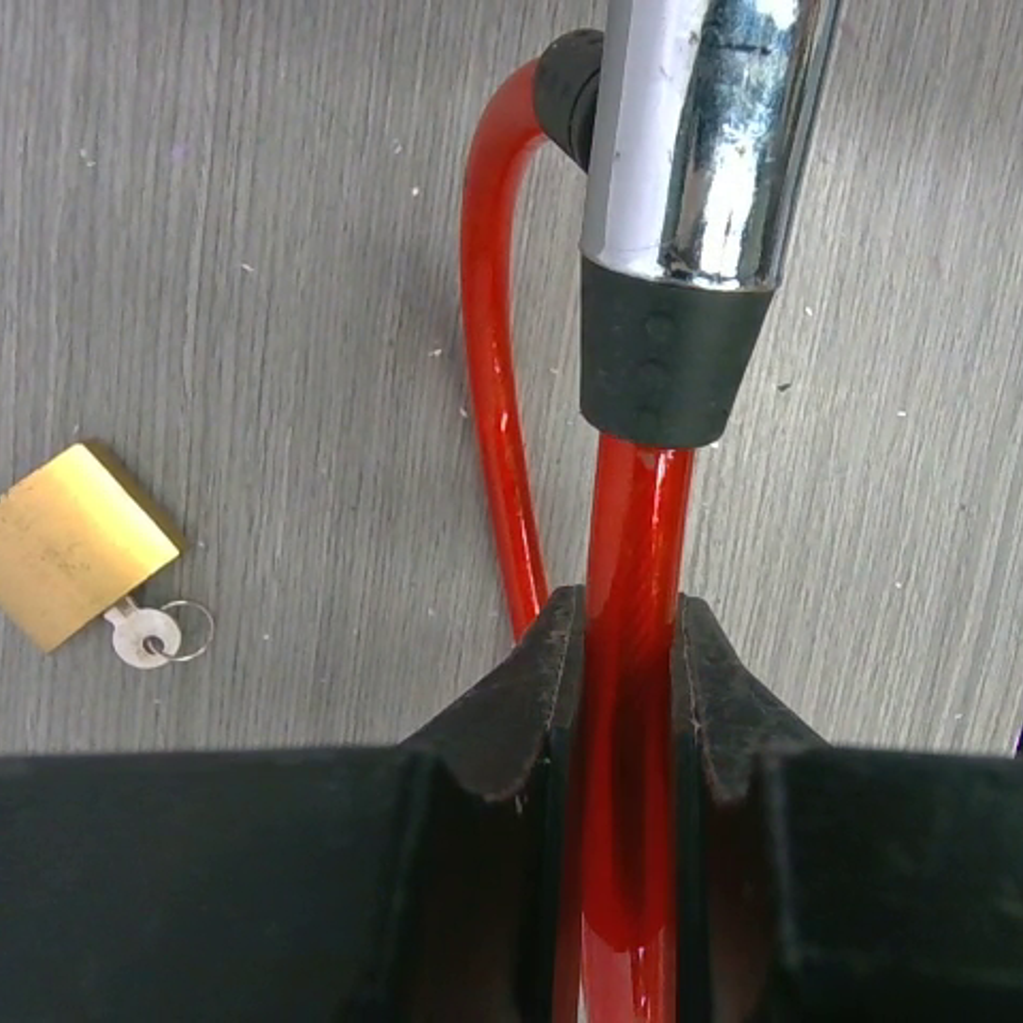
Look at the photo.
| the small key width (millimetres) | 20 |
| depth to the small key (millimetres) | 234 |
| camera proximity the lock vs the brass padlock | lock |
